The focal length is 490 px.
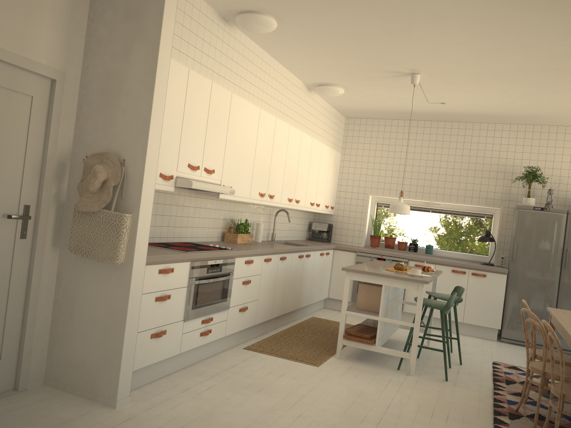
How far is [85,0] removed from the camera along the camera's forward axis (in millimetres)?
3238

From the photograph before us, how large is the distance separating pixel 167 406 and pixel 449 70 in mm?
3939

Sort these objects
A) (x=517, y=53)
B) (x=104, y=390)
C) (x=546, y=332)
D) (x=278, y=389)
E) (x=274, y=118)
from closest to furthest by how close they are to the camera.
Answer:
1. (x=104, y=390)
2. (x=546, y=332)
3. (x=278, y=389)
4. (x=517, y=53)
5. (x=274, y=118)

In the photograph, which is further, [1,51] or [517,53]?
[517,53]

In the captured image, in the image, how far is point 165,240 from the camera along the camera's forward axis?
170 inches

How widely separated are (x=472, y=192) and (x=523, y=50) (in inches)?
122

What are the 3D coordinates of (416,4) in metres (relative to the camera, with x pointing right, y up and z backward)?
(0.93, 1.47, -3.52)

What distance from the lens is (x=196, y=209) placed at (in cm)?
472

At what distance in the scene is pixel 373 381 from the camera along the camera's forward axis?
4.14 metres

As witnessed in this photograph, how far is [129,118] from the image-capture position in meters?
3.09

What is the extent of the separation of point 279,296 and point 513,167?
3806 mm

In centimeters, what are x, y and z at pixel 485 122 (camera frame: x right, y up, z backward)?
(281, 123, -694)

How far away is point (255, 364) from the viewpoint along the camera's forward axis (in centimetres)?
420

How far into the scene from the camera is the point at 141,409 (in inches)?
120

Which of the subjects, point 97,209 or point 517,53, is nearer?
point 97,209

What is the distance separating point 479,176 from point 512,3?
12.8 ft

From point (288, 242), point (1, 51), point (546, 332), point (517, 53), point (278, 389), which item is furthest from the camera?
point (288, 242)

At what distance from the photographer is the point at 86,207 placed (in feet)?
10.0

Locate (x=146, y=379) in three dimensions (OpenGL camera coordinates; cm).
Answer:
(-97, -118, -346)

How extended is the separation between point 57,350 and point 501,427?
3036 millimetres

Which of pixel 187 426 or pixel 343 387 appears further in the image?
pixel 343 387

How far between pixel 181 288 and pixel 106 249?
77cm

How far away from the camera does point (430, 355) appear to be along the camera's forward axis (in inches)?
205
